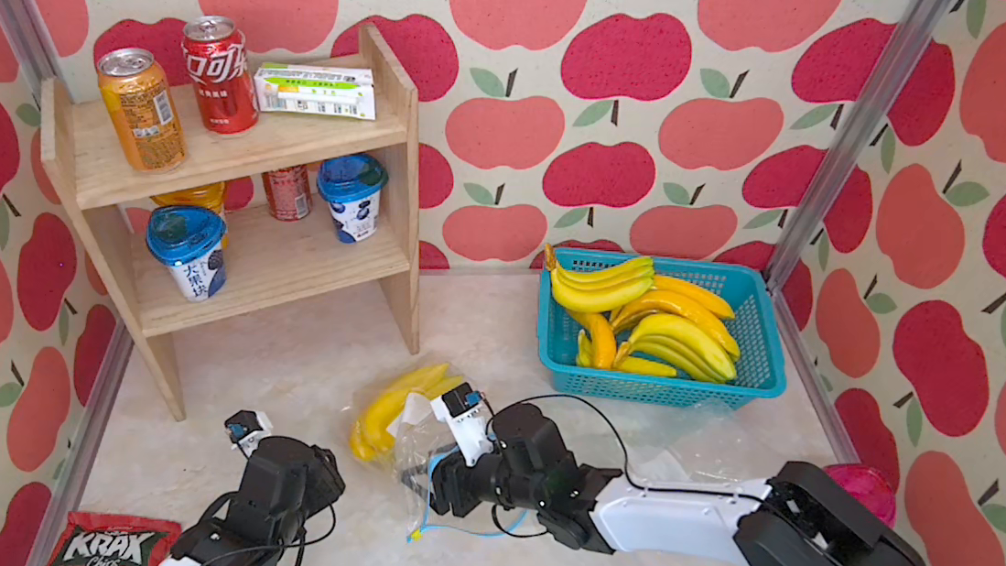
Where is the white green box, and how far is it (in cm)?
(344, 92), 77.5 cm
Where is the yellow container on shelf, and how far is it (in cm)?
(210, 196), 89.3 cm
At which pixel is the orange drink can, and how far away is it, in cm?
(133, 84), 65.4 cm
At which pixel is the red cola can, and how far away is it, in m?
(216, 52), 0.702 m
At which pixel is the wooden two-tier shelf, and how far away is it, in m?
(271, 265), 0.955 m
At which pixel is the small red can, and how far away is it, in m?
(289, 190), 0.954 m
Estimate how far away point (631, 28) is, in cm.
94.3
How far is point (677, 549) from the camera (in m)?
0.596
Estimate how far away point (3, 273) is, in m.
0.885
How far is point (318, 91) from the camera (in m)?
0.778
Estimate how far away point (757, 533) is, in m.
0.489
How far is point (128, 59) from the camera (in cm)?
66.6
